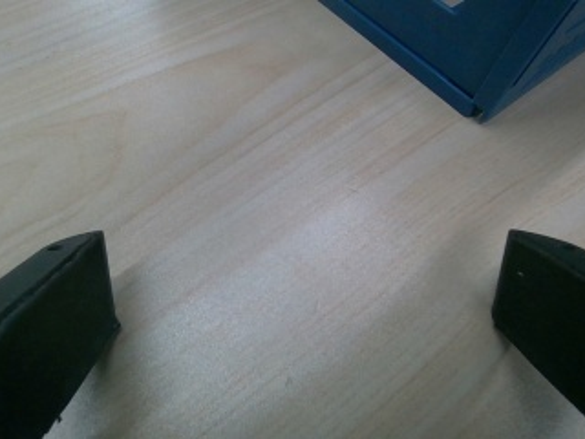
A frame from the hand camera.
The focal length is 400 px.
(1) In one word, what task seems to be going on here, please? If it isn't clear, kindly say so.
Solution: Unclear
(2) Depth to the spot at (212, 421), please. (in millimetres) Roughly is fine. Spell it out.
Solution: Eighty-six millimetres
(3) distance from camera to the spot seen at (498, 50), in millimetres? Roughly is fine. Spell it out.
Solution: One hundred eleven millimetres
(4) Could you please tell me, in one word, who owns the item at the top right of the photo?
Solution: Unknown
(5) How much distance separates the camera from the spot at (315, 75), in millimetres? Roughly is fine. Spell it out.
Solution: One hundred thirty-six millimetres
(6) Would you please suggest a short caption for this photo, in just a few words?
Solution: Open gripper above a wood-grain surface
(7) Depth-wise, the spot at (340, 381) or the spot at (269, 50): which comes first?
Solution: The spot at (340, 381)
